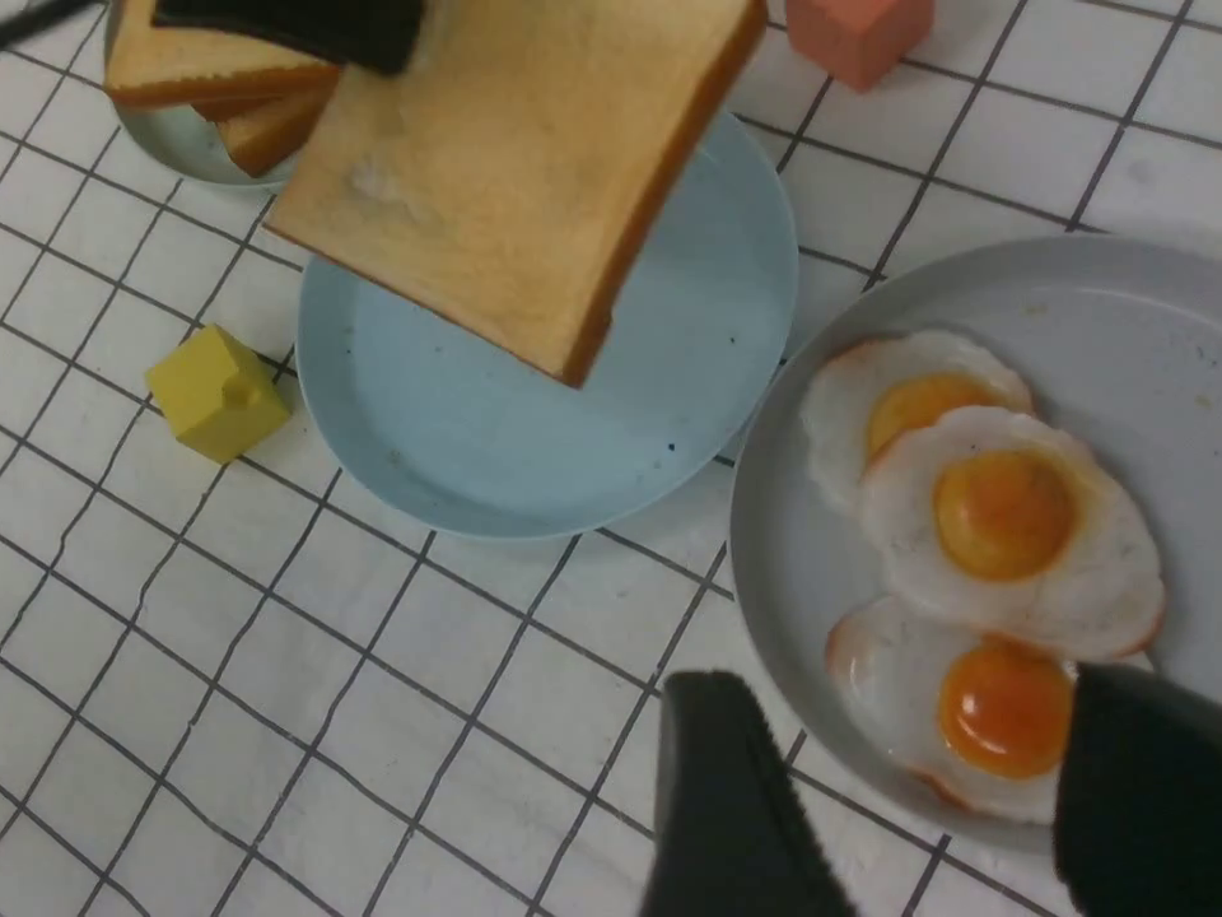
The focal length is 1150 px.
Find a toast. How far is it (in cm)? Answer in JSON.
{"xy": [479, 186], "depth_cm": 33.8}
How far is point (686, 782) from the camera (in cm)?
9.4
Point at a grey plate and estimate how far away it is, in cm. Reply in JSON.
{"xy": [1101, 313], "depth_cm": 36.4}
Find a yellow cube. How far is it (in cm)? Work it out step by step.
Position in the image: (213, 390)
Opposite edges: (177, 349), (254, 444)
Apparent size = sqrt((254 - 177)^2 + (444 - 349)^2) = 122 px
Physical size ≈ 4.7 cm
Distance = focal length * physical size / apparent size = 1150 * 4.7 / 122 = 44.3 cm
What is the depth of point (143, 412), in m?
0.49
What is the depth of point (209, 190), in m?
0.51
